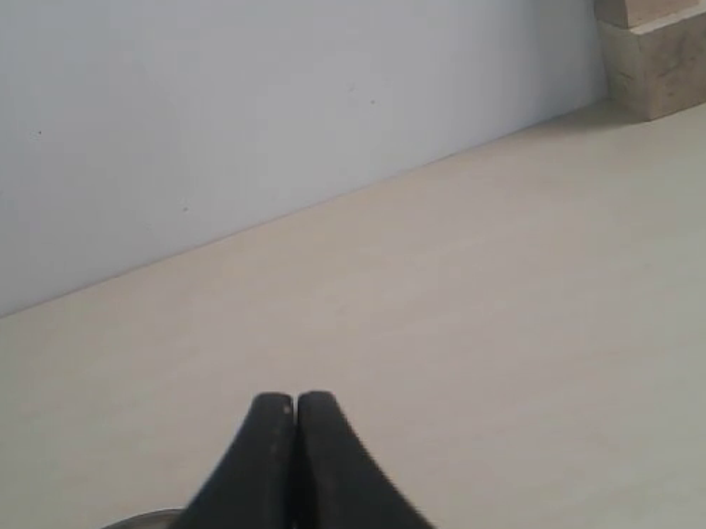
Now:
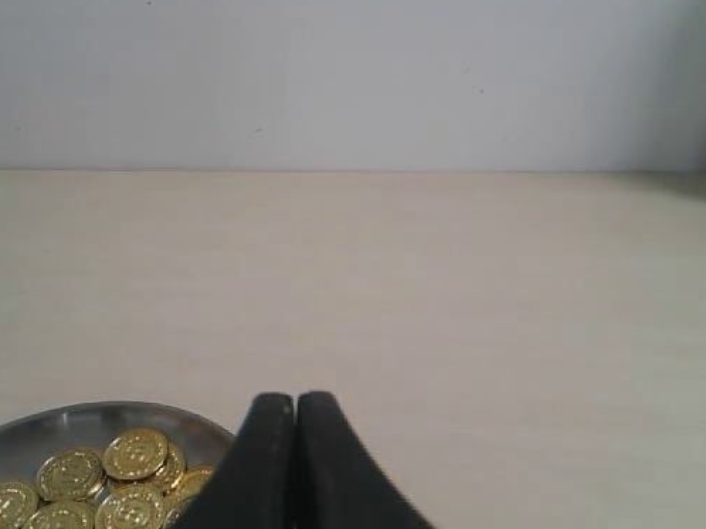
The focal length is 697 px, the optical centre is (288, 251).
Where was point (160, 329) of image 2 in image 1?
[140, 437]
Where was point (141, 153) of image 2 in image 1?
[81, 271]
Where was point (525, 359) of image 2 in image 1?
[487, 340]
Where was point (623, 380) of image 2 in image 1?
[582, 328]
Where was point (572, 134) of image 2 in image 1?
[469, 110]
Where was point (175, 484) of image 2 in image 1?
out of view
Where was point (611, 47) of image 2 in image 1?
[472, 21]
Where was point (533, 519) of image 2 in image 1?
[534, 497]
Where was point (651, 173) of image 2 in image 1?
[557, 119]
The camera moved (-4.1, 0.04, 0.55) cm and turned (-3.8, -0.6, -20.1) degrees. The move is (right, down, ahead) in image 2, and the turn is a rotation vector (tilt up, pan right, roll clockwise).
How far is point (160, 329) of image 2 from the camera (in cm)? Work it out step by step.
In image 1: (140, 437)
Lens distortion: small
With the camera's turn undone = (140, 437) rotated by (3.8, 0.6, 20.1) degrees = (103, 329)
Parallax in x = 103 - 160 = -57 px
Pixels from centre = 103 - 288 = -185 px
Depth = (focal length · move right - pixels from centre · move ahead) / parallax = (697 · (-4.1) - (-185) · 0.55) / (-57) = (-2857.7 - (-101.75)) / (-57) = -2755.95 / (-57) = 48.3 cm
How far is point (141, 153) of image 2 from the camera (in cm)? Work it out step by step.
In image 1: (81, 271)
Lens distortion: small
With the camera's turn undone = (81, 271) rotated by (3.8, 0.6, 20.1) degrees = (102, 155)
Parallax in x = 102 - 141 = -39 px
Pixels from centre = 102 - 288 = -186 px
Depth = (focal length · move right - pixels from centre · move ahead) / parallax = (697 · (-4.1) - (-186) · 0.55) / (-39) = (-2857.7 - (-102.3)) / (-39) = -2755.4 / (-39) = 70.7 cm
